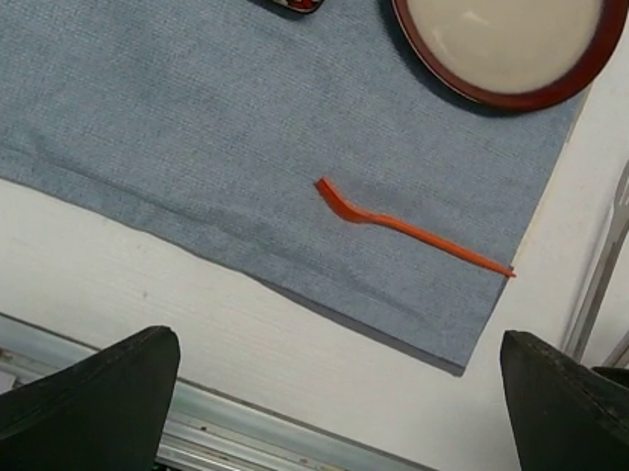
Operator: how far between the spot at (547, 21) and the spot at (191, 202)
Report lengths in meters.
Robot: 0.308
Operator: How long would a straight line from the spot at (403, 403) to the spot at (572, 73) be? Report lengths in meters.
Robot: 0.295
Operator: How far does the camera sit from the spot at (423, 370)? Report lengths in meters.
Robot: 0.467
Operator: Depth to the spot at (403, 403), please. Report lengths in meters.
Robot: 0.466
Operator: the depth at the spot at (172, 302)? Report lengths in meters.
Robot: 0.429
